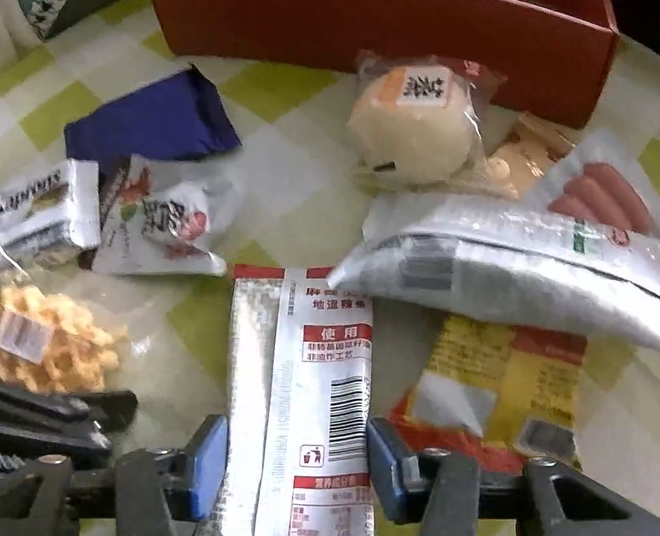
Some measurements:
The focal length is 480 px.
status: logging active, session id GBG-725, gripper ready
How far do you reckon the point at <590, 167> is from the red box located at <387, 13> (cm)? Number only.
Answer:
13.3
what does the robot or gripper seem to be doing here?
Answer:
it seems to be picking up a snack packet from the table.
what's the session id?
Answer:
the session id is GBG-725.
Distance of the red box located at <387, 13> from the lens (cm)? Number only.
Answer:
23.9
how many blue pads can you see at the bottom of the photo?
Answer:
there are two blue pads.
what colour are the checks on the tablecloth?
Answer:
the checks are green on a whitish cloth.
